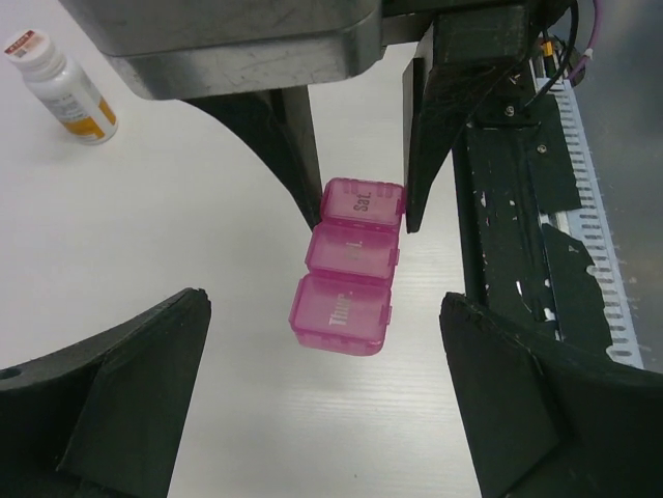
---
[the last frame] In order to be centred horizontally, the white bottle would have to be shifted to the right.
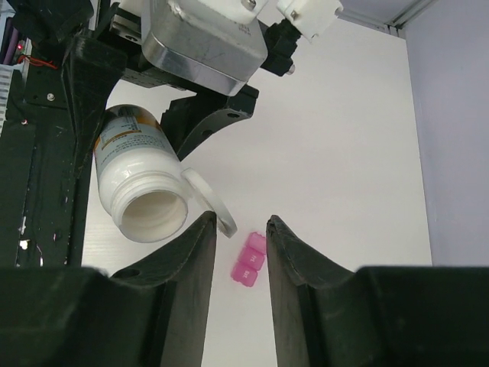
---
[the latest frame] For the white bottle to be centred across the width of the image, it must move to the right.
